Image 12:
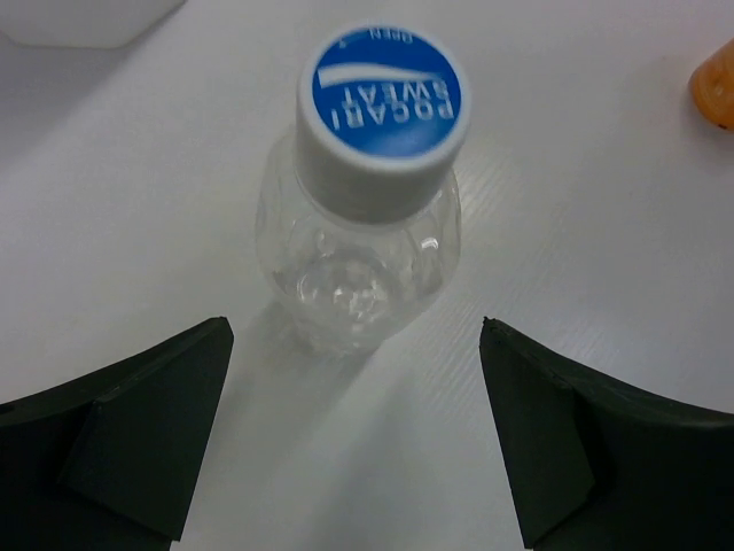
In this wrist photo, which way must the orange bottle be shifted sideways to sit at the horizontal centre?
Left

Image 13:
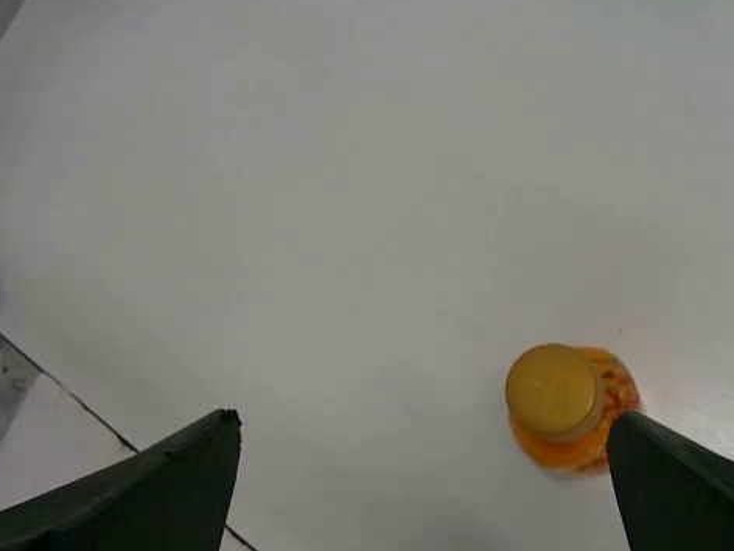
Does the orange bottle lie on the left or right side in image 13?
Right

